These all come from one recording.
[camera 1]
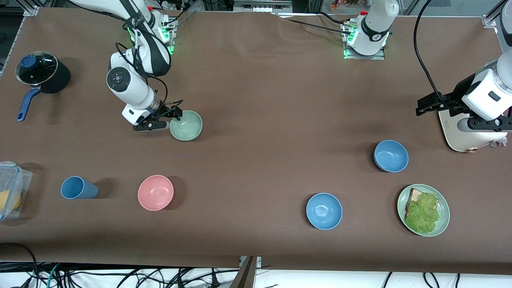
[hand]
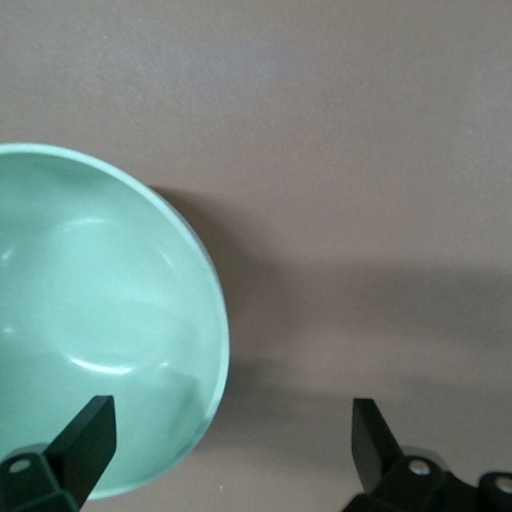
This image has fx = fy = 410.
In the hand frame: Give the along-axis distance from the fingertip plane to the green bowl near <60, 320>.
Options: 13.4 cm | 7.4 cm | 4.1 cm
4.1 cm
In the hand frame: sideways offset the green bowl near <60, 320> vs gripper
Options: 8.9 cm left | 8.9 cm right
8.9 cm left
